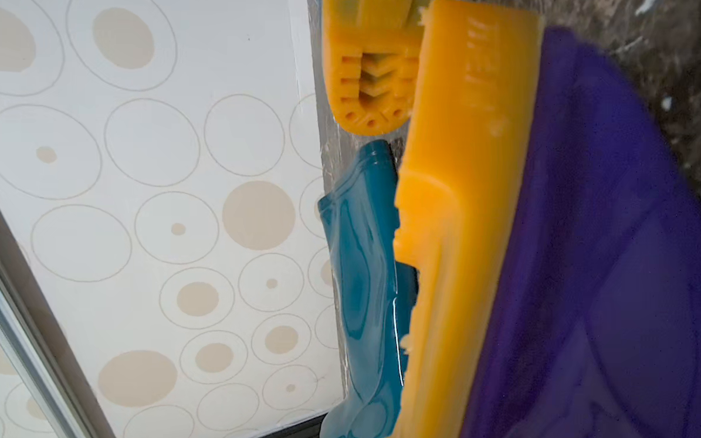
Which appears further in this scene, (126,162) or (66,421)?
(66,421)

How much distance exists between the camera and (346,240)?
38.9 centimetres

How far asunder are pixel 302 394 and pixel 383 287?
1.795ft

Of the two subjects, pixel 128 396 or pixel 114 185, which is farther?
pixel 128 396

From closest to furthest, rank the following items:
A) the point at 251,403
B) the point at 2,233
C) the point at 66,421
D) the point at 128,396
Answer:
1. the point at 2,233
2. the point at 66,421
3. the point at 128,396
4. the point at 251,403

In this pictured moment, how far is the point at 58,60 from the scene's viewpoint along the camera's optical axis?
514mm

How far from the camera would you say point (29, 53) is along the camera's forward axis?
0.505 meters

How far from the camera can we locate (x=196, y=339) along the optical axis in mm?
675

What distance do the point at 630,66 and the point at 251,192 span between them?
552mm

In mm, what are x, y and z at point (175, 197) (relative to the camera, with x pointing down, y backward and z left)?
(-24, -596, 235)

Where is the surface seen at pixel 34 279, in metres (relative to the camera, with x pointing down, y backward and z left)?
(0.079, -0.577, 0.403)

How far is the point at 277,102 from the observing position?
591 millimetres

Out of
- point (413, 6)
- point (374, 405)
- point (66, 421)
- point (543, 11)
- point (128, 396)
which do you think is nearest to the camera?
point (543, 11)

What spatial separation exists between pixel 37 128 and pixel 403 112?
18.31 inches

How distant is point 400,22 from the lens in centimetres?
23.0

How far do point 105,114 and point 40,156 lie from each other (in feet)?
0.282

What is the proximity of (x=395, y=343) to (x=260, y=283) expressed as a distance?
1.325 ft

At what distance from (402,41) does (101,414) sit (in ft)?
2.349

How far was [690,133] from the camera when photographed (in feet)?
0.354

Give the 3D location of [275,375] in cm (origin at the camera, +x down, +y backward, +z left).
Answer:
(27.8, -74.7, 13.7)

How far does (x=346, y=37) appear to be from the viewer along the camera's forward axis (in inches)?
9.09

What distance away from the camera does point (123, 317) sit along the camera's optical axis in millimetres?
628

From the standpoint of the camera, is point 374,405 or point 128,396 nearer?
point 374,405
